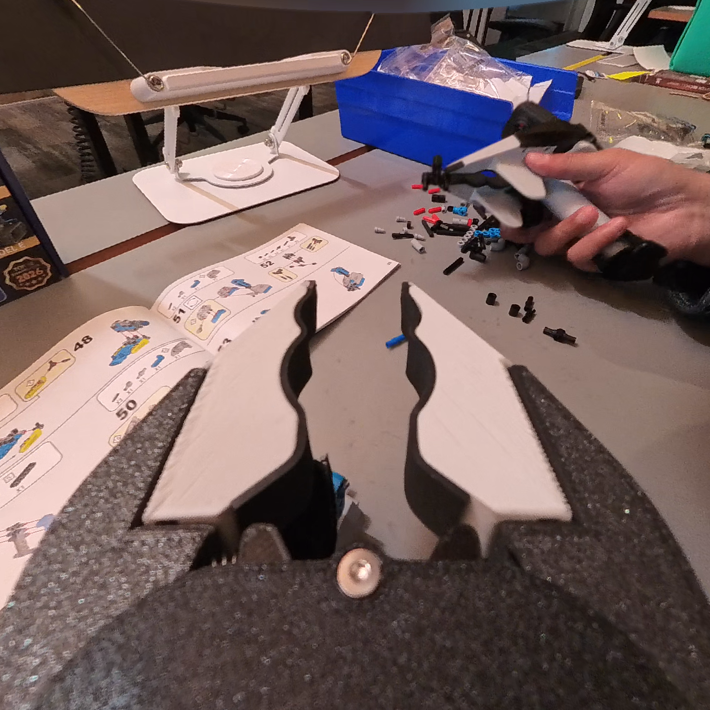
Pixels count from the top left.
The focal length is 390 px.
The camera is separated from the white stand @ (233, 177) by 46.0 cm.
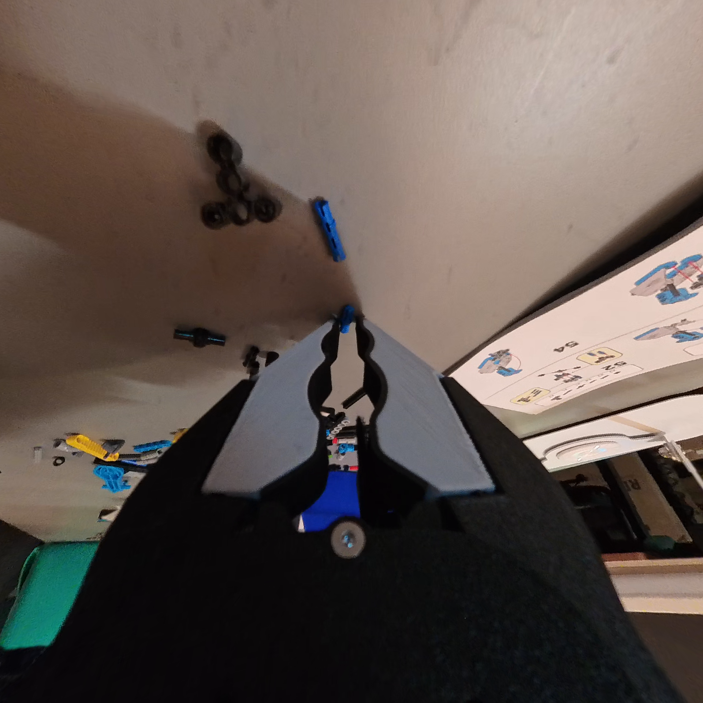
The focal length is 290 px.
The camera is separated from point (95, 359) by 16.8 cm.
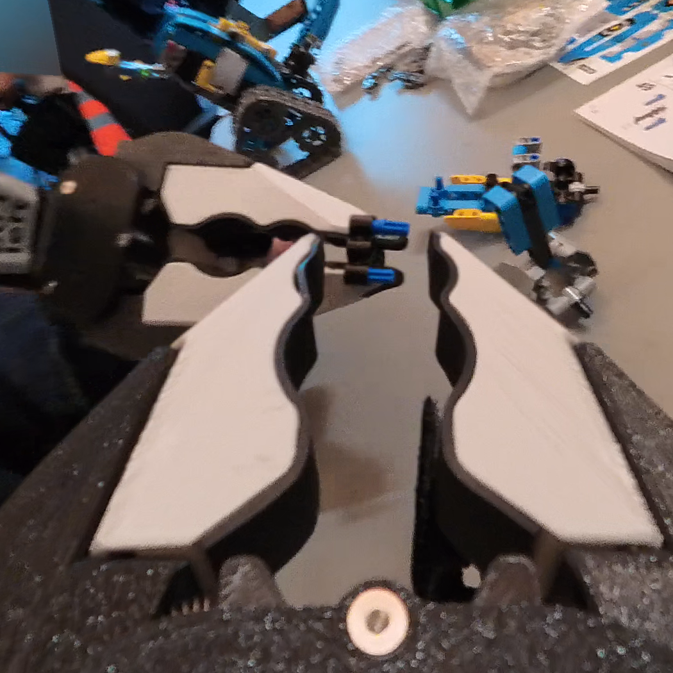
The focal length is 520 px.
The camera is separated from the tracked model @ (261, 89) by 44.5 cm.
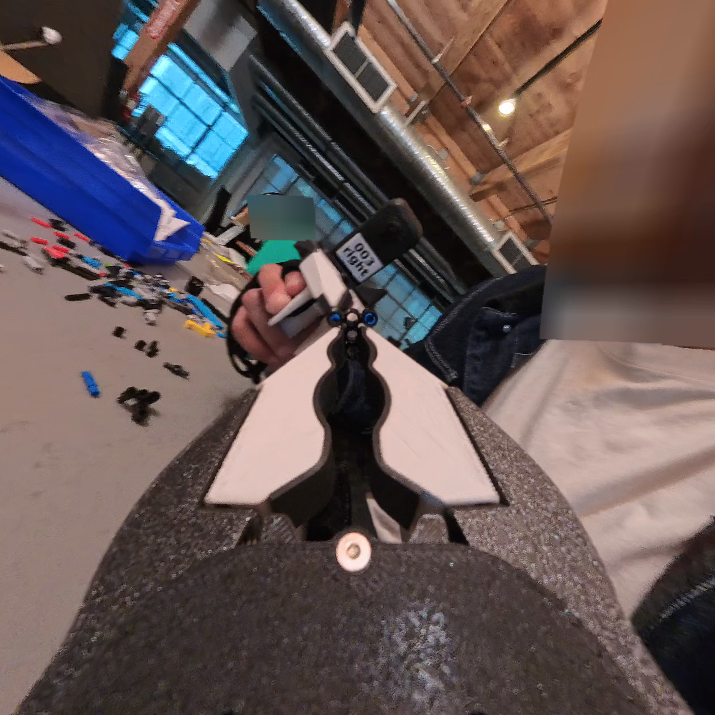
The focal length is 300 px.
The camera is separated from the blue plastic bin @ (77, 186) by 41.0 cm.
